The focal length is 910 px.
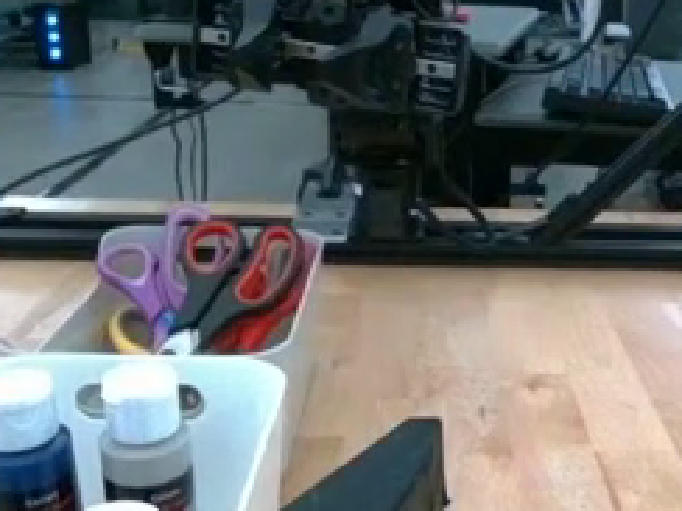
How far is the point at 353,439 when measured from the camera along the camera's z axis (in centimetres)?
51.1

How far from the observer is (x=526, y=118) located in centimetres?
106.4

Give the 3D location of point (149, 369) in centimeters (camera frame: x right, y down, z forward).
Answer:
(-7.3, 4.5, 37.5)

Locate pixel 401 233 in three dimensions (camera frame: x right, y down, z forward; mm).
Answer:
(55, -19, 792)

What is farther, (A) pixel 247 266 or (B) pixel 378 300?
(B) pixel 378 300

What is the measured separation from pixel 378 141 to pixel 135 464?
445mm

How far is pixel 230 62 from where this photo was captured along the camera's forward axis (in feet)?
1.871

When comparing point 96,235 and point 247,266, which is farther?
point 96,235

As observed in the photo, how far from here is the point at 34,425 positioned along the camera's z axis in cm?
35.6

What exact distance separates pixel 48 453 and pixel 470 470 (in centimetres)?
21.4

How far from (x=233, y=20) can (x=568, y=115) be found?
545mm

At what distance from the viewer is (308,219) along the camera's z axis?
822mm

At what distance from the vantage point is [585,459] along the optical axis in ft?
1.570

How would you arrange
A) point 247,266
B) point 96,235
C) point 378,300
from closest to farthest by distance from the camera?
point 247,266
point 378,300
point 96,235

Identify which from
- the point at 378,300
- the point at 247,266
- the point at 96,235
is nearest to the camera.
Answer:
the point at 247,266

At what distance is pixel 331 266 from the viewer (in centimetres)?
77.3

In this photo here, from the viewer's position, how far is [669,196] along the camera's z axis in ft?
3.024

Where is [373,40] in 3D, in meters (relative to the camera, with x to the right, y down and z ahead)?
(0.022, -0.132, 0.567)

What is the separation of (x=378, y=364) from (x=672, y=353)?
0.668 ft

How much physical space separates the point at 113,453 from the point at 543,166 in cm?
80.0

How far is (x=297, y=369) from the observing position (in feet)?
1.653

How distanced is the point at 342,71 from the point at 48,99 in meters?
5.292
